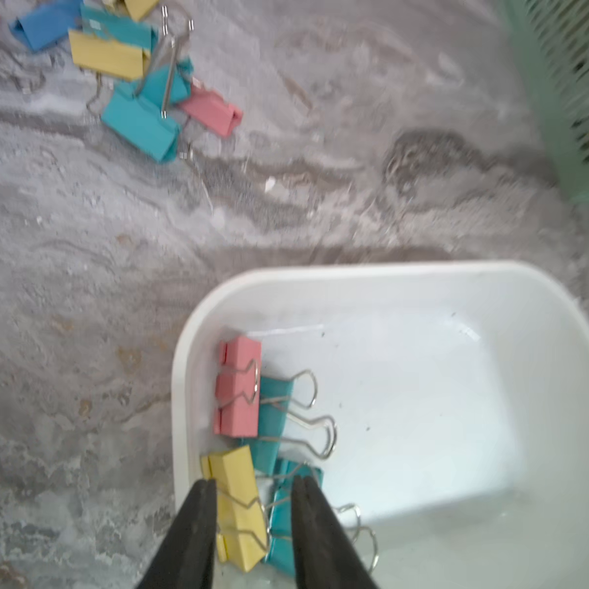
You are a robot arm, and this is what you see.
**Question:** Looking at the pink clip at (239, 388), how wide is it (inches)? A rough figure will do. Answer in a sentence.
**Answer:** The estimated width of the pink clip at (239, 388) is 1 in.

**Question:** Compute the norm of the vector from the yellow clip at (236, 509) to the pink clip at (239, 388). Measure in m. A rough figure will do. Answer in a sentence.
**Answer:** Measured in 3D, the distance from the yellow clip at (236, 509) to the pink clip at (239, 388) is 0.05 m.

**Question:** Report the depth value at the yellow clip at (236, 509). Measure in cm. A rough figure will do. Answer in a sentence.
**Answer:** The yellow clip at (236, 509) lies at roughly 16 cm from the camera.

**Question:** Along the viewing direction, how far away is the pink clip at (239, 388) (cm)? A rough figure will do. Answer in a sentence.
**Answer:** Relative to the camera, the pink clip at (239, 388) sits at a depth of 17 cm.

